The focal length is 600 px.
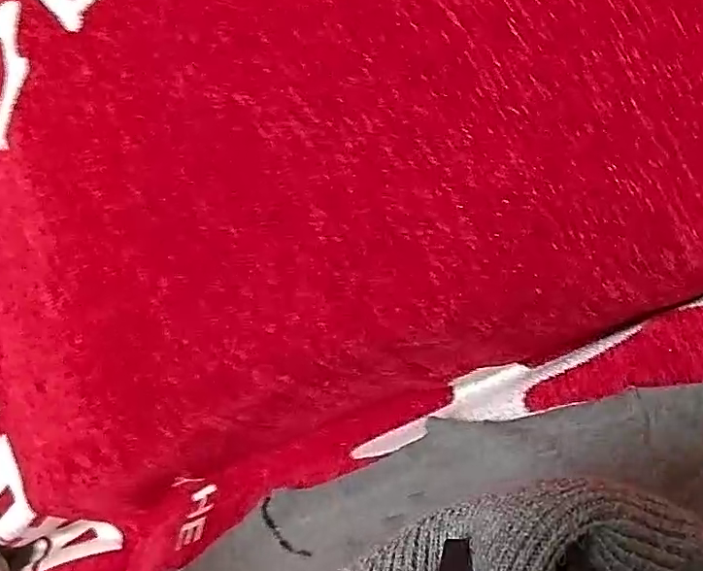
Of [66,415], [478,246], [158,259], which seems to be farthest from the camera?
[66,415]

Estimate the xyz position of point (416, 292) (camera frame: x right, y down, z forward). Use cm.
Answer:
(2.7, 0.3, 25.4)

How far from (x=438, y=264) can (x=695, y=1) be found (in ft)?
0.48

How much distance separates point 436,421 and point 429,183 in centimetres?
12.5

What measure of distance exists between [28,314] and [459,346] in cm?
29.9

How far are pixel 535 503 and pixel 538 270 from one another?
0.481 feet

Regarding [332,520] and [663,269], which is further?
[332,520]

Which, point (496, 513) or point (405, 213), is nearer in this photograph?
point (496, 513)

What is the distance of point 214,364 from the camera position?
0.32m

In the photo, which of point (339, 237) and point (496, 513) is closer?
point (496, 513)

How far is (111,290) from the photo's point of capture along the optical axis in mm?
321

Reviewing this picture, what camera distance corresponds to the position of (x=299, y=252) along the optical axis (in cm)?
26.6

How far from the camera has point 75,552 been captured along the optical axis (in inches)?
22.57

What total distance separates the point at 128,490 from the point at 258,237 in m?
0.27

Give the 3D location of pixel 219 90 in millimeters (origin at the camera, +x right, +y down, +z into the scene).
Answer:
(-62, -88, 256)

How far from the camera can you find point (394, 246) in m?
0.25

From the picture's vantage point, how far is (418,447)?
30.2 centimetres

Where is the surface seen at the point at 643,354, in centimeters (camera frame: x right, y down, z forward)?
(13.7, 3.0, 25.7)

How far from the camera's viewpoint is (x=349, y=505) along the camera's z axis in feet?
1.00

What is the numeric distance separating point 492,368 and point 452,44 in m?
0.17

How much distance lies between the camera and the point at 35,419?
0.42 meters

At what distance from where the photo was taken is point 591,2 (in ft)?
0.61

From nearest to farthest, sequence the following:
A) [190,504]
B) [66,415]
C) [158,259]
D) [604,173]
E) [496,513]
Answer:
1. [496,513]
2. [604,173]
3. [158,259]
4. [66,415]
5. [190,504]
